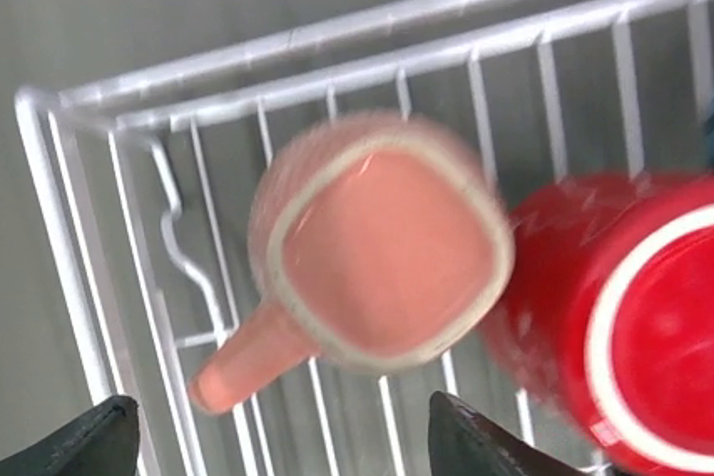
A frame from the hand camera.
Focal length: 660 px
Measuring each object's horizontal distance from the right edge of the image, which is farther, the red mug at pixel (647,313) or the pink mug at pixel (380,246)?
The pink mug.
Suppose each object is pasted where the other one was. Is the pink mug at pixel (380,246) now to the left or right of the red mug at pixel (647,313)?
Right.
